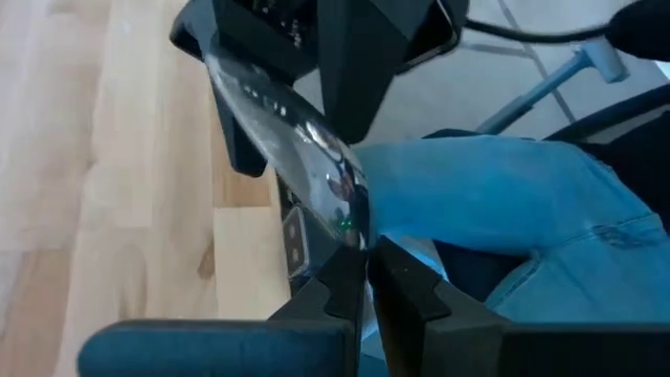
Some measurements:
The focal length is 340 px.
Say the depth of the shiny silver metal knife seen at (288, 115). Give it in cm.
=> 8 cm
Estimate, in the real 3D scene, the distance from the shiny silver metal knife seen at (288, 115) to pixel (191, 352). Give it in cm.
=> 6 cm
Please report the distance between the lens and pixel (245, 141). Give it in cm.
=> 13 cm
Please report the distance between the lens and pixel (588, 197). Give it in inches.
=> 20 in
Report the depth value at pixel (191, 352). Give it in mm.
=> 35 mm
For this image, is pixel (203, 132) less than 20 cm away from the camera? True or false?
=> false
